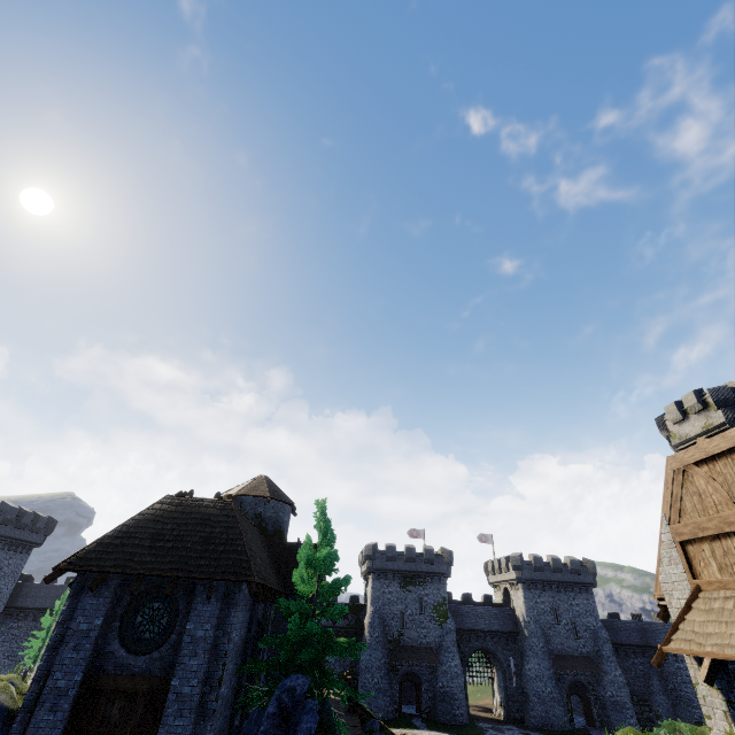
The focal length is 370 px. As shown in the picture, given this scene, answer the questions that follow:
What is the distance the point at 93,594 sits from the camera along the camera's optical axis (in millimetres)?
13008

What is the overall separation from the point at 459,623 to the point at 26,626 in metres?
52.7

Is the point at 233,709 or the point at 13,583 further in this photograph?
the point at 13,583

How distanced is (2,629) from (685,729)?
2771 inches

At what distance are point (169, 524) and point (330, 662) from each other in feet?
136

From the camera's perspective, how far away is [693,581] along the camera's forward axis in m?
8.92

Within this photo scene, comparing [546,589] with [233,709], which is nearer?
[233,709]

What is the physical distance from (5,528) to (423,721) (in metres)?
49.3

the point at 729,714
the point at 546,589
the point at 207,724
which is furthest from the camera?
the point at 546,589

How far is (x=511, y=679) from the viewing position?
45562mm

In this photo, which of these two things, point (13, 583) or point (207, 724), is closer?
point (207, 724)

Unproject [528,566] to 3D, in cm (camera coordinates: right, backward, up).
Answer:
(2164, -4928, -2672)

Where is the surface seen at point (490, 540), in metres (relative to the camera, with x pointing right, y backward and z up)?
(20.03, -59.62, -28.04)

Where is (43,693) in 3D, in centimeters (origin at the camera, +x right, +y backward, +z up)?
(-1017, -1152, -1021)

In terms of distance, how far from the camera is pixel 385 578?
47188mm

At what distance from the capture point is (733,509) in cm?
825

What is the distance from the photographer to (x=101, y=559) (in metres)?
13.5

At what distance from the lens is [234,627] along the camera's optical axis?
13250 mm

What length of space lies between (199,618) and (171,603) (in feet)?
4.47

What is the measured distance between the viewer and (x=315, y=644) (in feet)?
47.8

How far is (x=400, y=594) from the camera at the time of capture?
4653 cm

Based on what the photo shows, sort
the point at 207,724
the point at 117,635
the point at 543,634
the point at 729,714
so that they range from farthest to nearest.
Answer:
the point at 543,634
the point at 117,635
the point at 207,724
the point at 729,714

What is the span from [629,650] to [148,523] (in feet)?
200
